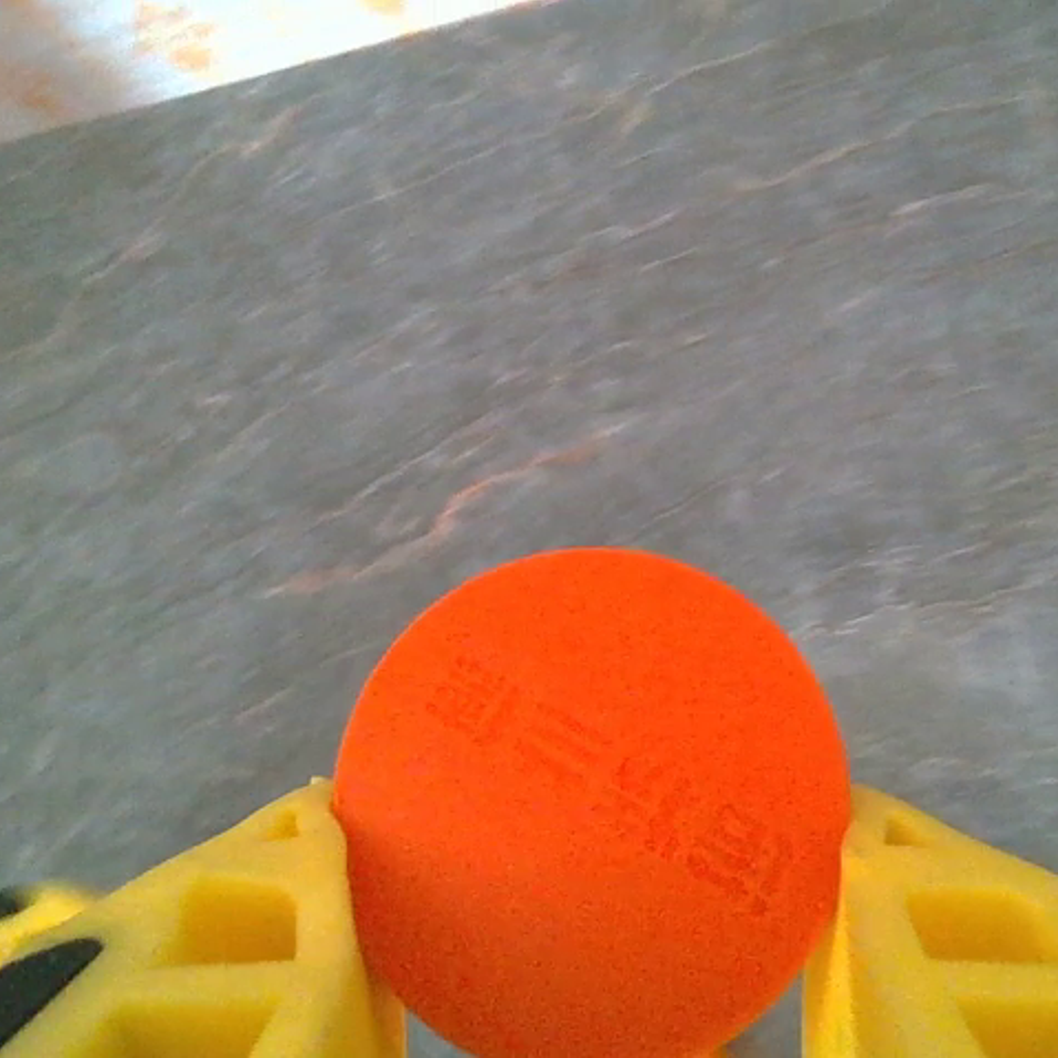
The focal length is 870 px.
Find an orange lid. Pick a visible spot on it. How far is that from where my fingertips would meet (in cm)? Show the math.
Where the fingertips would meet: at (615, 845), depth: about 9.3 cm
Orange lid: at (590, 794), depth: about 8.4 cm
Forward = object depth - fingertip depth = 8.4 - 9.3 = -0.9 cm
Right of the fingertips: about -0.2 cm
Down from the fingertips: about -0.9 cm
Straight-line distance = sqrt(forward^2 + right^2 + down^2) = sqrt((-0.9)^2 + (-0.2)^2 + (-0.9)^2) = 1.3 cm
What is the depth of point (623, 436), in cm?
34.6
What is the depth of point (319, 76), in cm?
49.6
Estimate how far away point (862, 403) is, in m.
0.313
